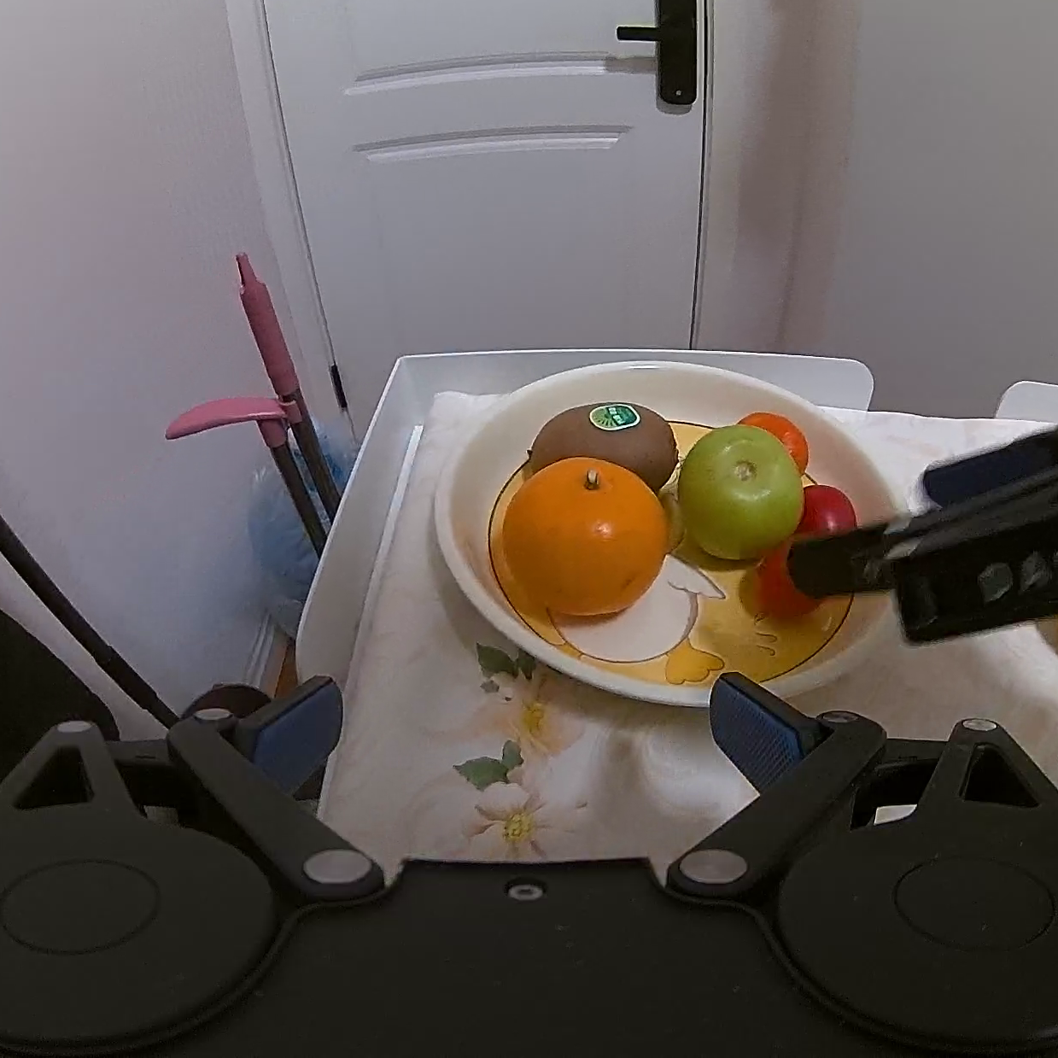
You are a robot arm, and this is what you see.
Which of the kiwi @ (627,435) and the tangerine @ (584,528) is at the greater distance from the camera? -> the kiwi
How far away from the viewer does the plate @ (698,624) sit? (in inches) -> 9.2 inches
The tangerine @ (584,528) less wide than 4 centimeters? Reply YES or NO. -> NO
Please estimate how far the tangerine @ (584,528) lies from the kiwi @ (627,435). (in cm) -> 6.8 centimeters
